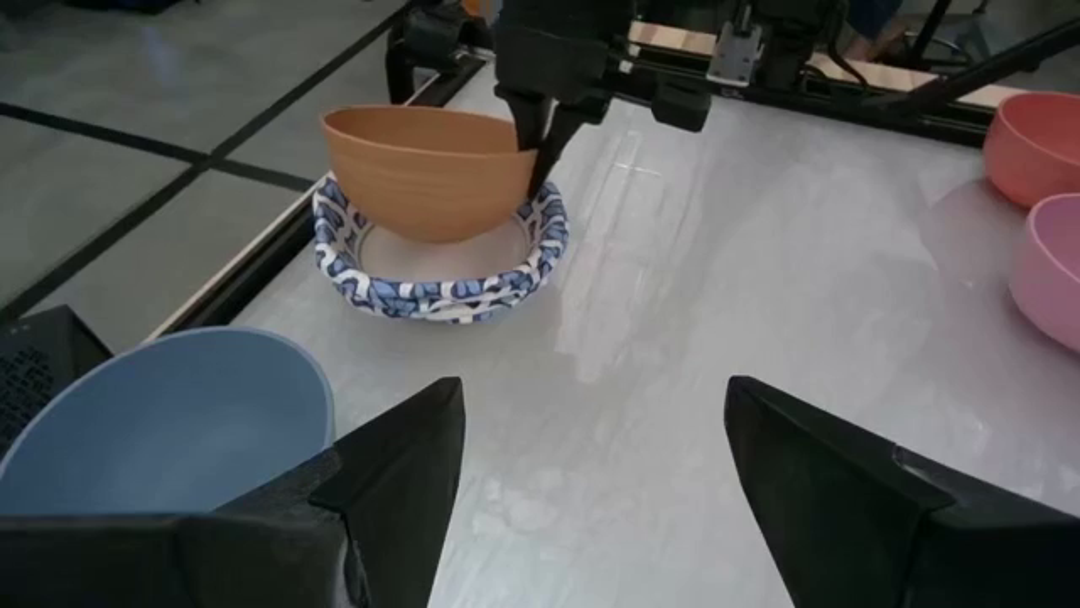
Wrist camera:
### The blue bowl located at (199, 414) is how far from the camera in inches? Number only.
13.0

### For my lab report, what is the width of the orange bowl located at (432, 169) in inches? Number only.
5.1

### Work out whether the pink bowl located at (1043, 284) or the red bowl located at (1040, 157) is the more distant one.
red bowl

